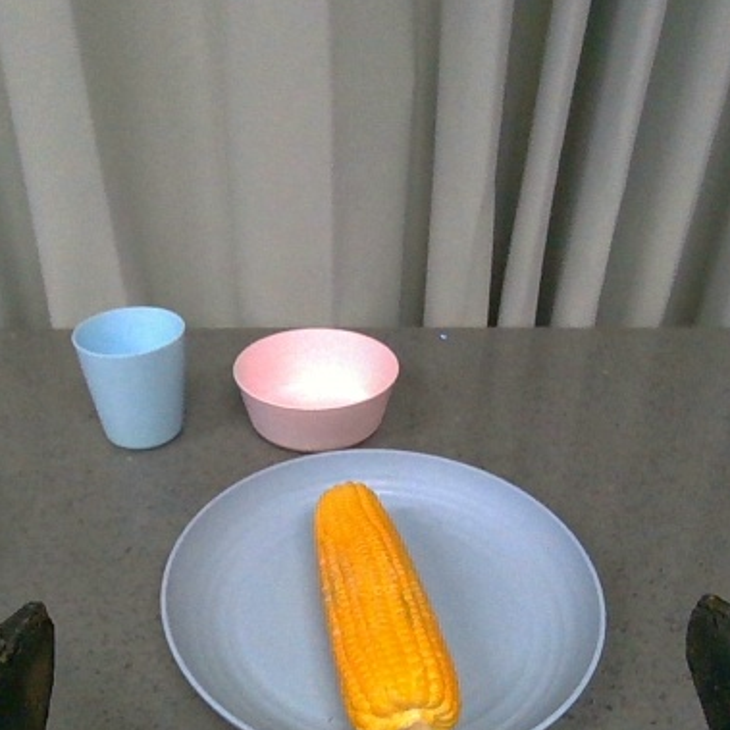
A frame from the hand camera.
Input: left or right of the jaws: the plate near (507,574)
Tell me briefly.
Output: The plate is positioned to the gripper's right.
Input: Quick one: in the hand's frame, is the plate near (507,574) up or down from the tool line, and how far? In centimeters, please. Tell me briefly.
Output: You'd move 20.3 cm down.
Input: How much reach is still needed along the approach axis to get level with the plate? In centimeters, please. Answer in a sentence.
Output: The forward offset of the plate from the gripper's fingertips along the gripper's axis is 25.6 cm.
